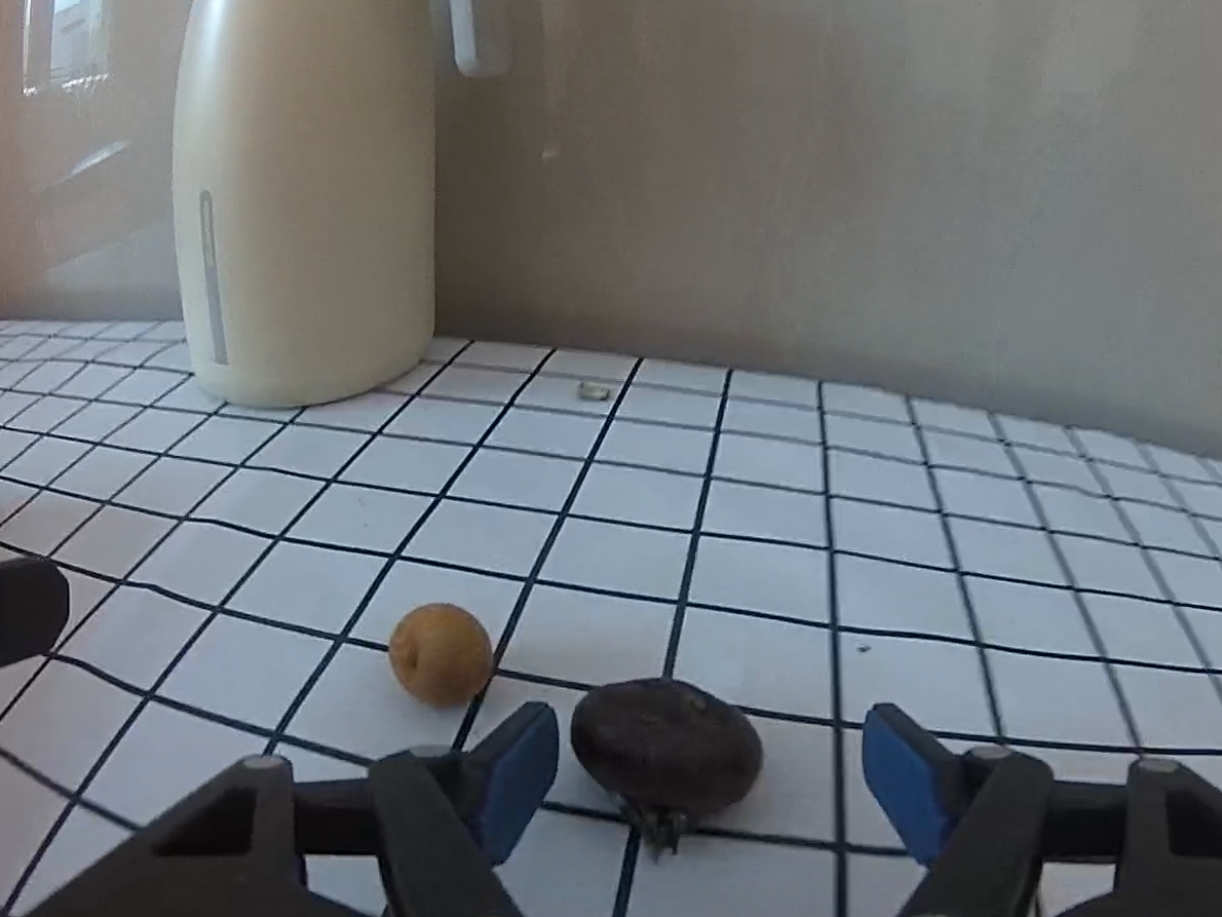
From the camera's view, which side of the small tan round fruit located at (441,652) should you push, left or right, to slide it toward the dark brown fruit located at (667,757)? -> left
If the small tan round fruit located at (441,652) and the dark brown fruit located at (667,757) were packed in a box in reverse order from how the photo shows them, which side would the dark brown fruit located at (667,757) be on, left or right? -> left
